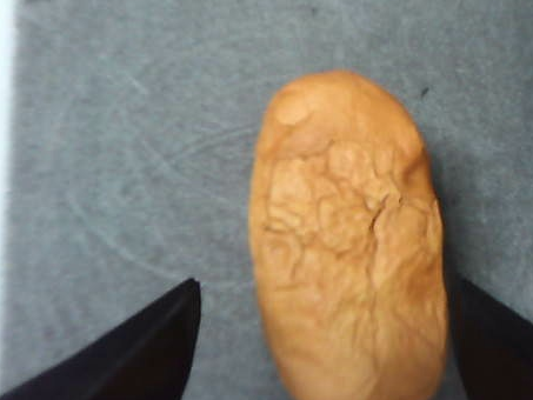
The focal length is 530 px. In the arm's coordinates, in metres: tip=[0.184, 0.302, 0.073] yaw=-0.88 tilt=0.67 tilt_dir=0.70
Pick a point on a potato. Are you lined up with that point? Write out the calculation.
Potato: pixel (351, 253)
Spot straight below the gripper: (327, 294)
Gap right in the image ≈ 0.005 m
Gap up in the image ≈ 0.009 m
Image right, in the arm's axes = (cos(yaw), sin(yaw)) = (cos(-0.88), sin(-0.88)) = (0.637, -0.771)
Image up, in the arm's axes = (-sin(yaw), cos(yaw)) = (0.771, 0.637)
Move = gap right · image right + gap up · image up = 0.005 · (0.637, -0.771) + 0.009 · (0.771, 0.637) = (0.010, 0.002) m
Target = tip + move = (0.184, 0.302) + (0.010, 0.002) = (0.194, 0.304) m
Length of the move = √(0.010² + 0.002²) = 0.010 m
Lined up (within 0.02 m)? 0.010 < 0.02, so yes
